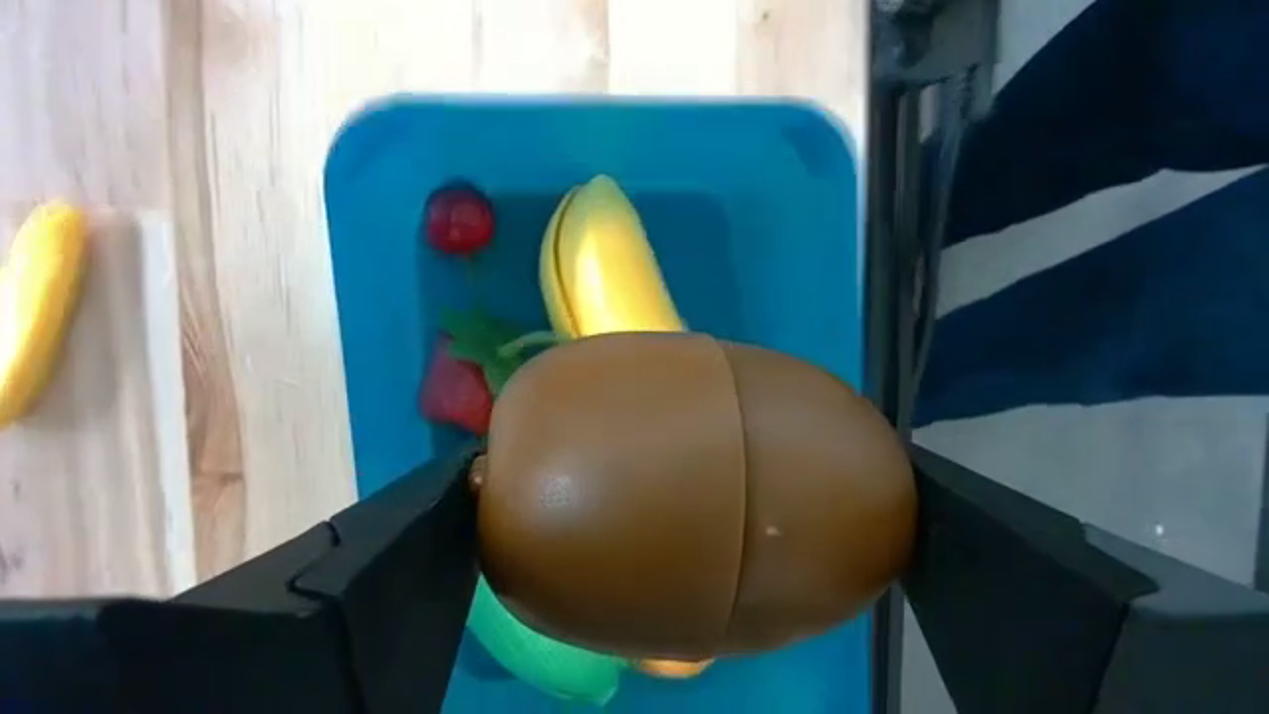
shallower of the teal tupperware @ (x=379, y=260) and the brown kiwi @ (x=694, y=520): The brown kiwi.
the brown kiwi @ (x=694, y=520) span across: 6cm.
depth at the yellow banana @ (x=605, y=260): 19cm.
